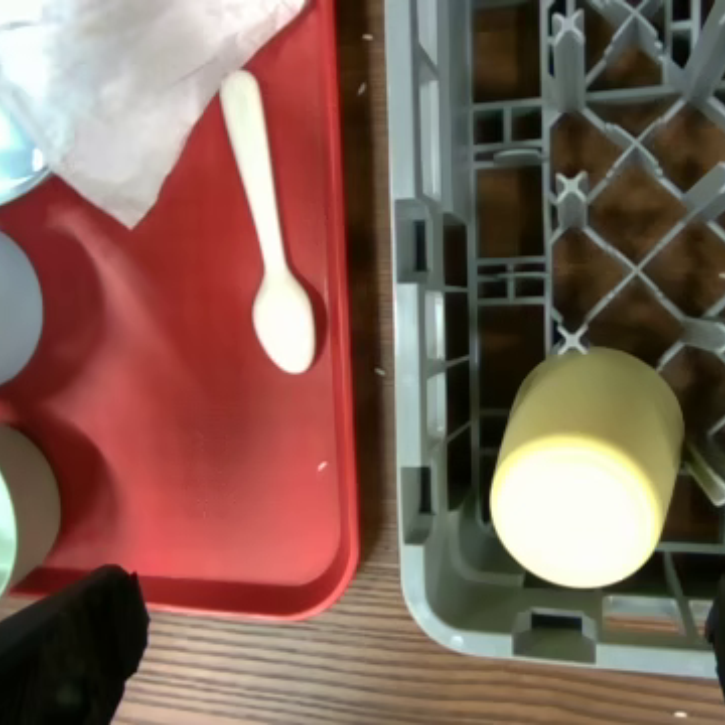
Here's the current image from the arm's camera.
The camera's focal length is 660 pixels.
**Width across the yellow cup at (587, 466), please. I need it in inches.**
2.3in

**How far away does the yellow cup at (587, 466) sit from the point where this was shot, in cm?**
21.1cm

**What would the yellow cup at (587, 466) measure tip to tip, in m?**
0.085m

